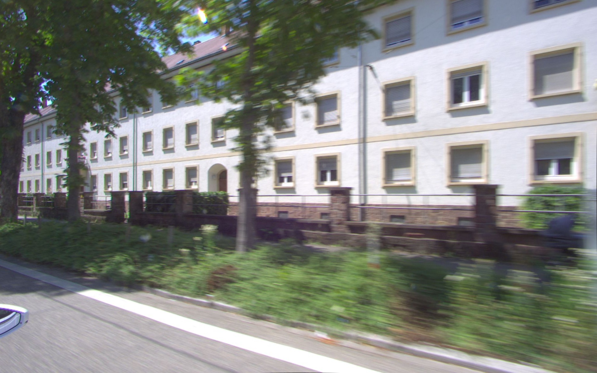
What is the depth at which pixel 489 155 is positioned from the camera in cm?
1183

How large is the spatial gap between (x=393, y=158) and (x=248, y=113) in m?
10.2

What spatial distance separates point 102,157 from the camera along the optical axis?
1127 inches

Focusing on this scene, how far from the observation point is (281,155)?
1727 cm

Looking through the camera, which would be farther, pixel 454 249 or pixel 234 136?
pixel 454 249

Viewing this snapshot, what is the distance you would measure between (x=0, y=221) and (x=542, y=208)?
689 inches

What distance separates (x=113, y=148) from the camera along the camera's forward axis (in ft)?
90.5

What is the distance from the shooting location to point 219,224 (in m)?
11.3

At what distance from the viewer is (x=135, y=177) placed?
1003 inches

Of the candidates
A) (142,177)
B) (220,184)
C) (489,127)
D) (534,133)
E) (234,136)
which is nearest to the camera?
(234,136)

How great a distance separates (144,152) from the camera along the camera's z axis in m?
24.8

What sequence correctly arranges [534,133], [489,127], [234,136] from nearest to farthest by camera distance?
[234,136], [534,133], [489,127]

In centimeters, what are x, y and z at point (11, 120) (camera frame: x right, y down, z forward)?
(-1098, -265, 1167)

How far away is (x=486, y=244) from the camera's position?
263 inches

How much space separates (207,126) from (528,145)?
57.7ft

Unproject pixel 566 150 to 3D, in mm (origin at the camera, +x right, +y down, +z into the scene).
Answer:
(9379, -1414, 10716)

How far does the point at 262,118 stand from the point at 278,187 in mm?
12215

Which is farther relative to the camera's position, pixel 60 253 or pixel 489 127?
pixel 489 127

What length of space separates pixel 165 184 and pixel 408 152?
18.1 m

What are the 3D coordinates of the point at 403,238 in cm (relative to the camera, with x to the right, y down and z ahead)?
(260, 111, 762)

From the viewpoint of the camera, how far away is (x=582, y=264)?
191 inches

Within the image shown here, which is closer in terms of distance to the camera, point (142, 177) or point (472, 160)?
point (472, 160)

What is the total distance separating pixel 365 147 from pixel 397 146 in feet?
5.03
